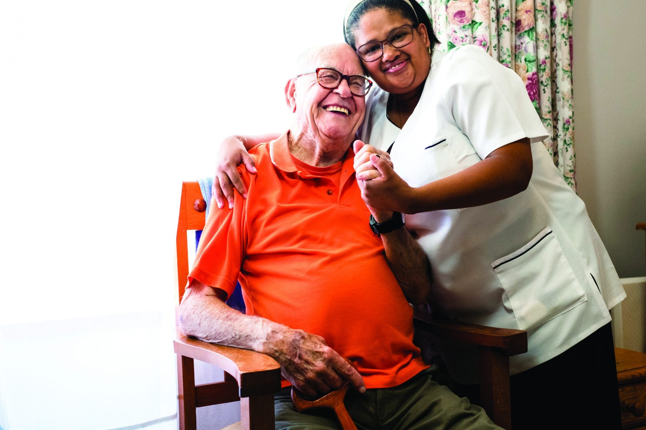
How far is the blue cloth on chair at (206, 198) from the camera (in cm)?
152.3
